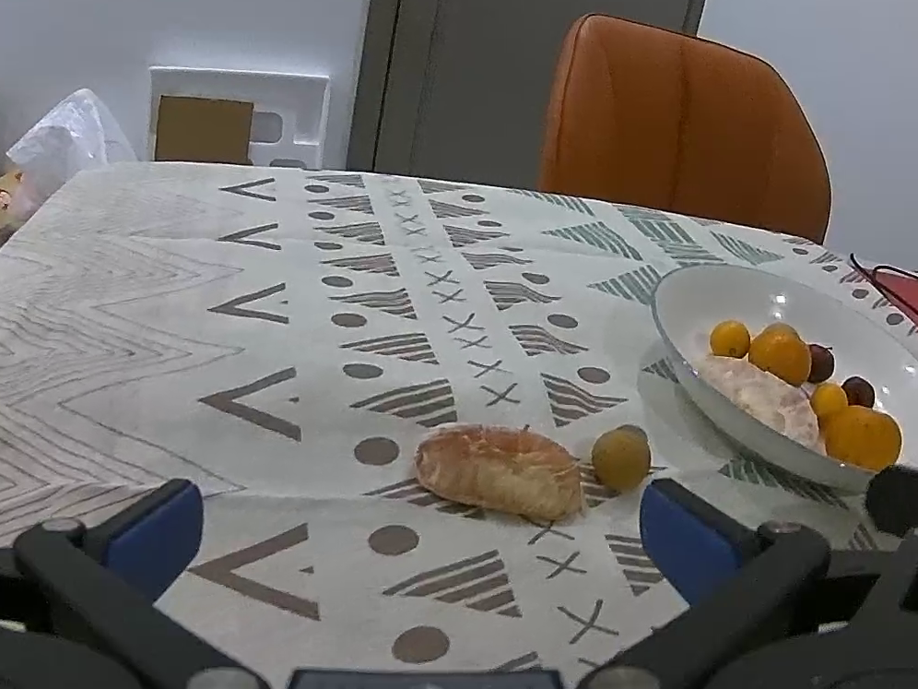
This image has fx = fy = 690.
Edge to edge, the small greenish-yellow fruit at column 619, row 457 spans 2.7 cm.
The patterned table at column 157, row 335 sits 32.2 cm from the camera.
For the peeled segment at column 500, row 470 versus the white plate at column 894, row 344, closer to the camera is the peeled segment.
